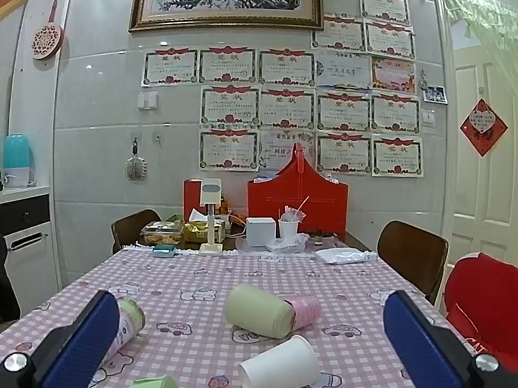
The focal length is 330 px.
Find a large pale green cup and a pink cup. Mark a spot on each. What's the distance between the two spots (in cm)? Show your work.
Large pale green cup: at (257, 311), depth ≈ 52.0 cm
Pink cup: at (305, 309), depth ≈ 54.7 cm
Offset in the image plane ≈ 8.3 cm
Depth offset = 54.7 - 52.0 = 2.7 cm
Straight-line distance = √(offset in the image plane² + depth offset²) = √(8.3² + 2.7²) = 8.7 cm
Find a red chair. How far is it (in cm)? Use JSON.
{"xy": [508, 316], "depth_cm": 56.4}
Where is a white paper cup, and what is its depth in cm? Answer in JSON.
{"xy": [279, 367], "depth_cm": 36.4}
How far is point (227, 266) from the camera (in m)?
0.920
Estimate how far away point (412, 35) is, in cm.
142.3
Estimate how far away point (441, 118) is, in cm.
147.1
